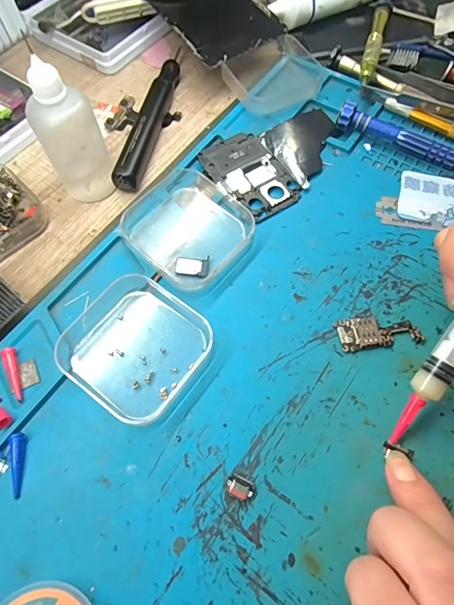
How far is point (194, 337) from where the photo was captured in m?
0.205

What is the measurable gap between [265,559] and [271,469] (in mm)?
35

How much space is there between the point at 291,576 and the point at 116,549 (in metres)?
0.075

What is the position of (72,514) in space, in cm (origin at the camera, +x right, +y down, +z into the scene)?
(-6.9, 9.5, 17.1)

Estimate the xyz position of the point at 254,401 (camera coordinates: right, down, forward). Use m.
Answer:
(0.014, 0.050, 0.192)

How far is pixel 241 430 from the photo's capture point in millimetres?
185

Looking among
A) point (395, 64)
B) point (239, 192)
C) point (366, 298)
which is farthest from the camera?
point (395, 64)

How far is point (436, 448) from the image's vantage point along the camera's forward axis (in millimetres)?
180

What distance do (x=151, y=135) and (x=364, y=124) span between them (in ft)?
0.486

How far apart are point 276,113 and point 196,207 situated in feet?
0.340

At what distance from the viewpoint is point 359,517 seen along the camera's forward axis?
0.553 ft

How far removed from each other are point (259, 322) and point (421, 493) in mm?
106

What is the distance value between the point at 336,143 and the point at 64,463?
0.828 feet

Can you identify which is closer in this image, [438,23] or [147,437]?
[147,437]

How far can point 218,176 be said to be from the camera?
0.248 m

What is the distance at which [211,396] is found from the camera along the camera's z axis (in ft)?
0.634

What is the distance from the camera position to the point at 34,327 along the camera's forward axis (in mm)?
206

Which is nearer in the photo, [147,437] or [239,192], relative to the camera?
[147,437]

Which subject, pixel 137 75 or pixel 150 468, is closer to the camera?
pixel 150 468

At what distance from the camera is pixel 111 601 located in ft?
0.515

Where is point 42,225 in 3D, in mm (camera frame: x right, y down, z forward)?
(-117, -49, 242)

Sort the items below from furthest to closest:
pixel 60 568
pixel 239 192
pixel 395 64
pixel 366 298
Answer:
pixel 395 64, pixel 239 192, pixel 366 298, pixel 60 568

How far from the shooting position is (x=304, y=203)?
0.803 feet
